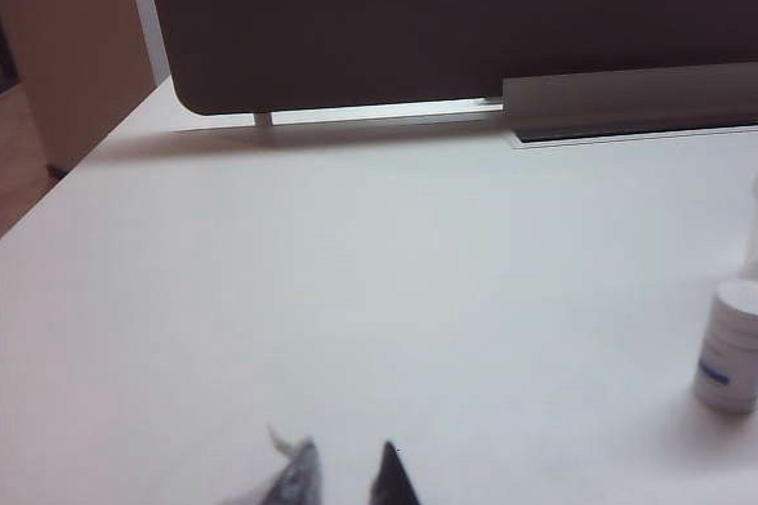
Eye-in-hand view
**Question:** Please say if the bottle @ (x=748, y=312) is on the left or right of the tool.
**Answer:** Right

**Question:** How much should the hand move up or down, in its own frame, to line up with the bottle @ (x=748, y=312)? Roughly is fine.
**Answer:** Down 4 in

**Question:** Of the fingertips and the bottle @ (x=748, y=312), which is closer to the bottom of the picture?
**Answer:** The fingertips

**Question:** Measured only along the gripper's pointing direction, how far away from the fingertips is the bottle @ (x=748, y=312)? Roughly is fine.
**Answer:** 6 in

